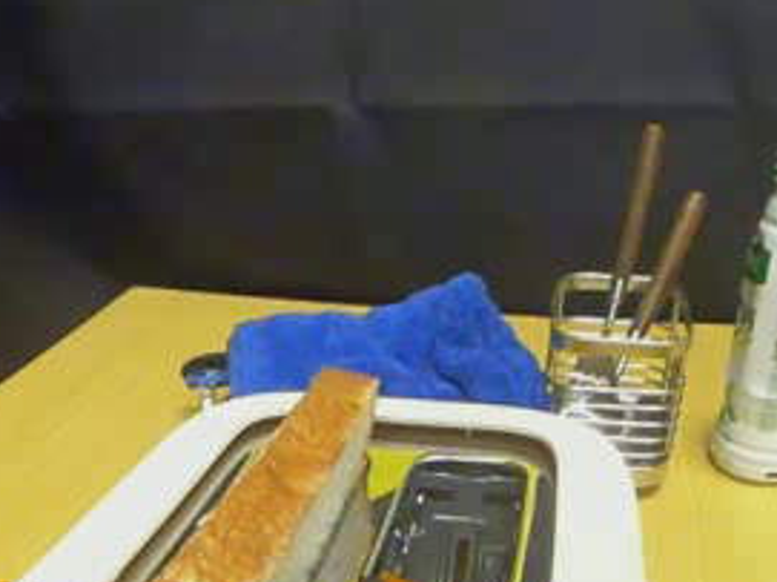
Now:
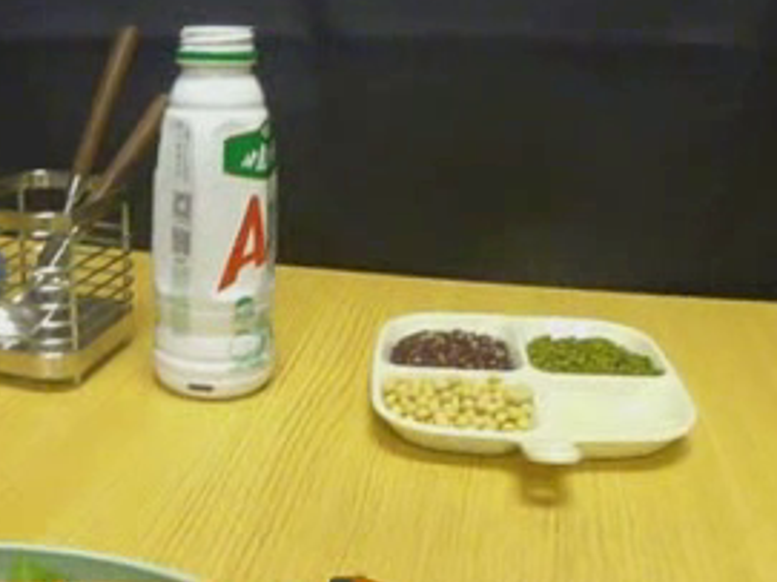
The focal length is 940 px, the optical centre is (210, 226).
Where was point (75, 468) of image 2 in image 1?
[747, 578]
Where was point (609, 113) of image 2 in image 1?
out of view
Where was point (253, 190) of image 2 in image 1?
out of view
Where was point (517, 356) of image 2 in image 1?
out of view
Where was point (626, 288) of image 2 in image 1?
out of view
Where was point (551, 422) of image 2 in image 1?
out of view
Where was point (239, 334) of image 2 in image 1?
out of view
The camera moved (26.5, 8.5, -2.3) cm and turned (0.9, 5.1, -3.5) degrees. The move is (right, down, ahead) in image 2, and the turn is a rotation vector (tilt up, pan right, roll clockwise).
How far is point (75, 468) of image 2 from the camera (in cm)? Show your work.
In image 1: (747, 578)
Lens distortion: too large to triangulate
Estimated depth ≈ 39.7 cm
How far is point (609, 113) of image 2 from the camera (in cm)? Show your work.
In image 1: out of view, so can't triangulate
Estimated depth ≈ 60.3 cm
